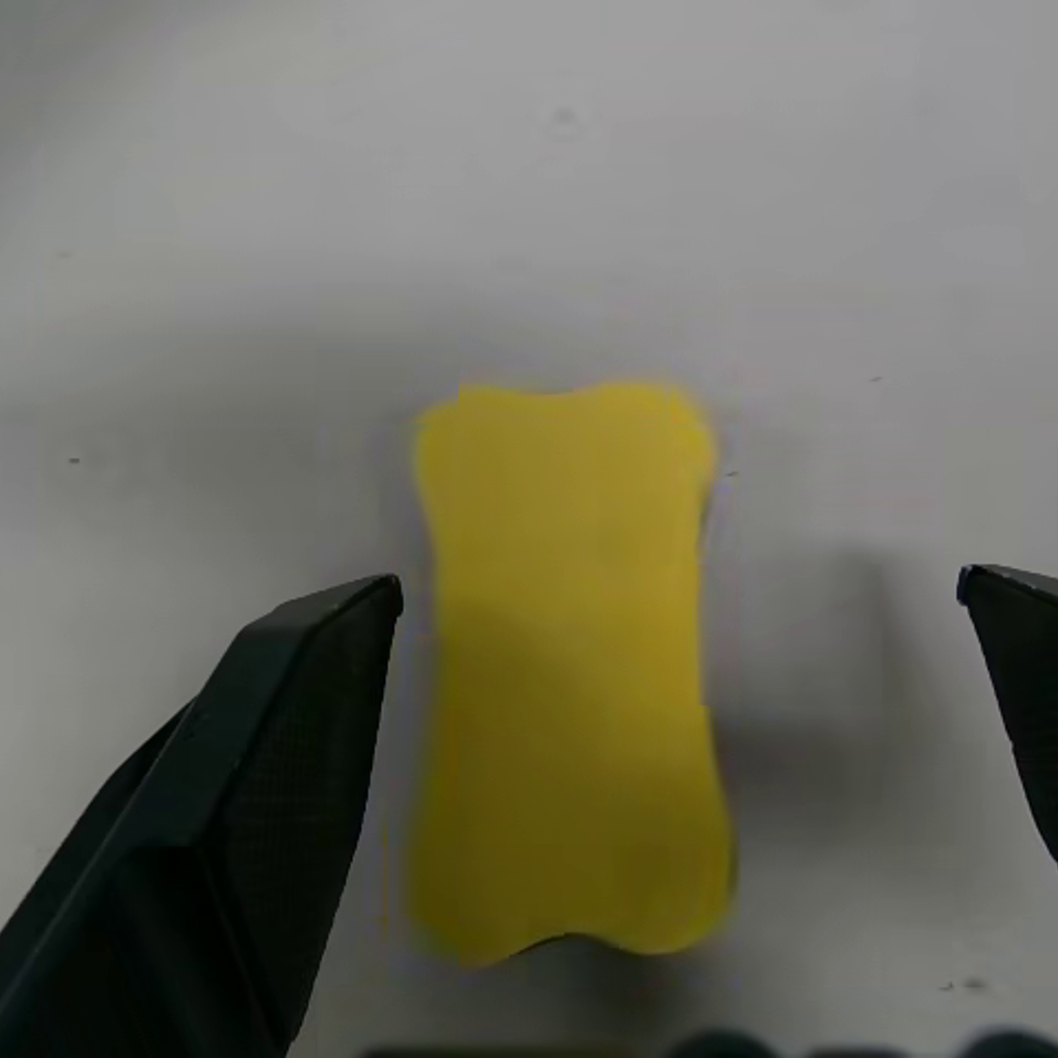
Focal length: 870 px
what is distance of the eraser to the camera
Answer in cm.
9.8 cm
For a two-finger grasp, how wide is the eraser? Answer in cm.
3.0 cm
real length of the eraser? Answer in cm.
6.3 cm
